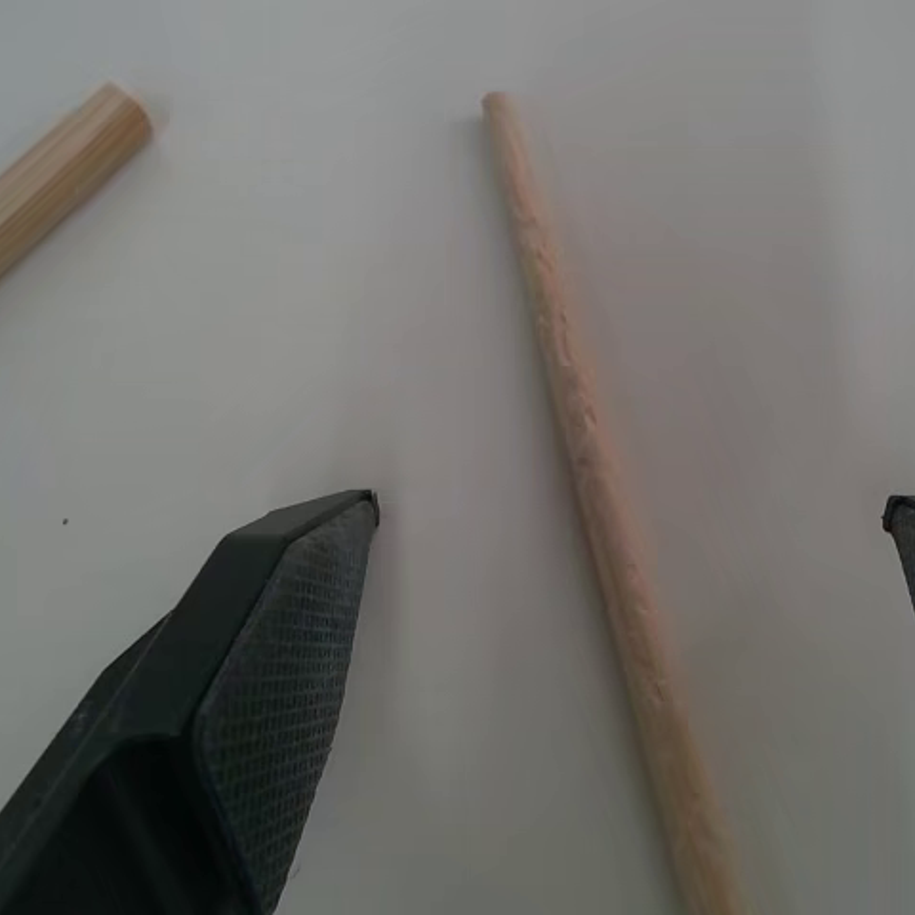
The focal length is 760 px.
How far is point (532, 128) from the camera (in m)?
0.124
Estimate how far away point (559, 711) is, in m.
0.103
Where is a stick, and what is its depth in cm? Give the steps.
Location: (94, 142)
Opposite edges: (9, 167), (58, 220)
Size in the image = sqrt((58 - 9)^2 + (220 - 167)^2) = 72 px
Physical size: about 1.1 cm
Distance from the camera = focal length * physical size / size in the image = 760 * 1.1 / 72 = 11.6 cm
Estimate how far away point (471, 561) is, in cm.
10.7
